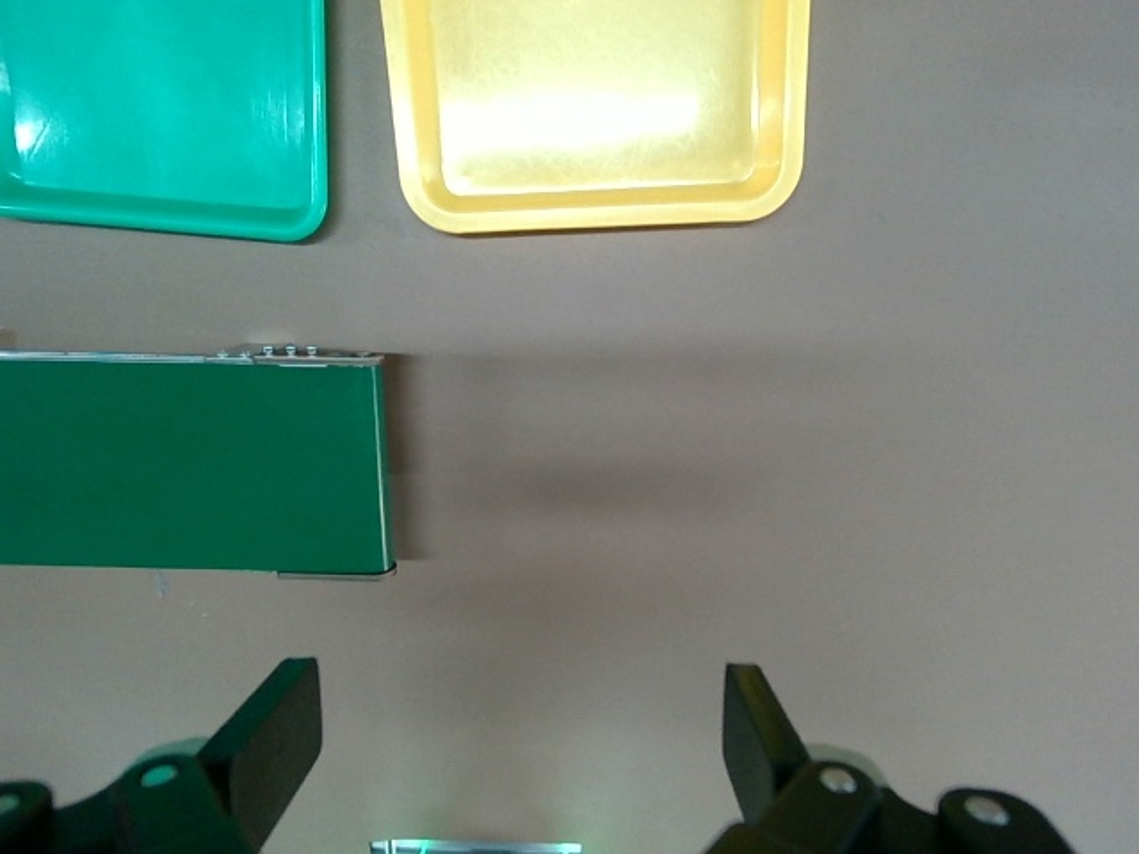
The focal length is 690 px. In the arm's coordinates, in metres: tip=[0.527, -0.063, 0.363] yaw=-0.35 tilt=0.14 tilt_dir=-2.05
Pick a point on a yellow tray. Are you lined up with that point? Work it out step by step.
Yellow tray: pixel (547, 114)
Where the gripper would land: (563, 388)
Offset right in the image ≈ -0.008 m
Offset up in the image ≈ 0.190 m
Image right, in the arm's axes = (cos(yaw), sin(yaw)) = (cos(-0.35), sin(-0.35)) = (0.939, -0.343)
Image up, in the arm's axes = (-sin(yaw), cos(yaw)) = (0.343, 0.939)
Move = offset right · image right + offset up · image up = -0.008 · (0.939, -0.343) + 0.190 · (0.343, 0.939) = (0.058, 0.181) m
New position = tip + move = (0.527, -0.063) + (0.058, 0.181) = (0.585, 0.118) m
Distance to move = √(0.058² + 0.181²) = 0.190 m
Lined up (within 0.02 m)? 0.190 ≥ 0.02, so no
